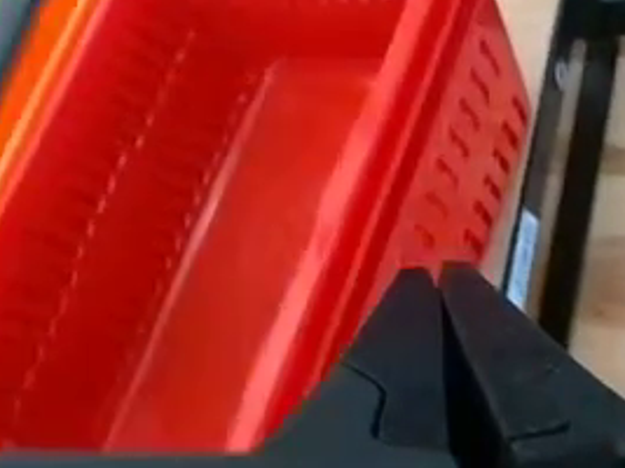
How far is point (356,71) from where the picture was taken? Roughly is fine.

Approximately 9 inches.

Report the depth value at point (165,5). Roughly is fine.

Approximately 9 inches.

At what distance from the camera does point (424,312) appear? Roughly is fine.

Approximately 4 inches.

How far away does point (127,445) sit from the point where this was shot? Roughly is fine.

Approximately 9 inches.

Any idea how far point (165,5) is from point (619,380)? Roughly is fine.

Approximately 7 inches.

